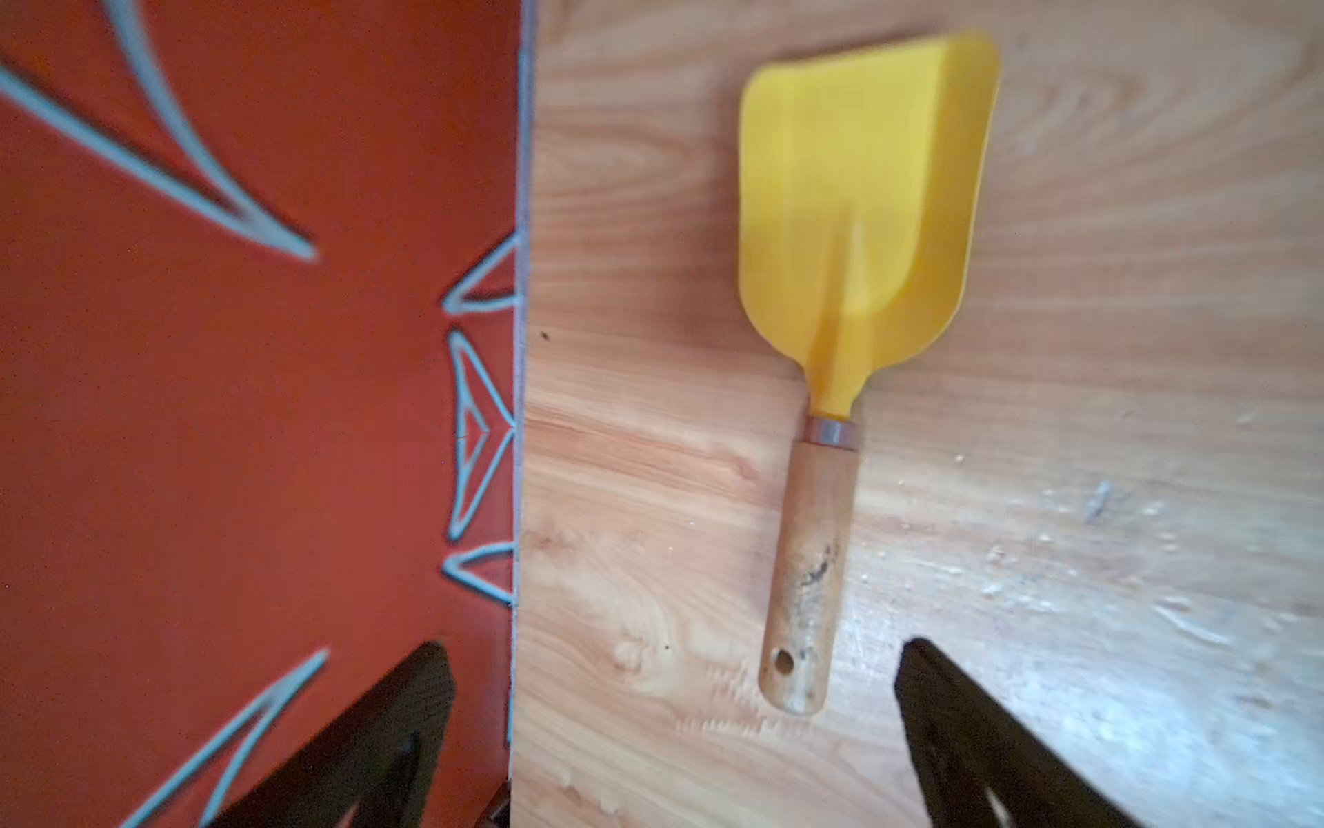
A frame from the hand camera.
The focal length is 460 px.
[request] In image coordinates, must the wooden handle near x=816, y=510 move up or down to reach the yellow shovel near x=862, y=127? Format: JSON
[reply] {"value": "up"}
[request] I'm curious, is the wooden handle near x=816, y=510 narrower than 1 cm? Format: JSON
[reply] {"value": false}
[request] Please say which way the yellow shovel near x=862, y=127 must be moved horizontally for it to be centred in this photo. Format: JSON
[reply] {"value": "left"}
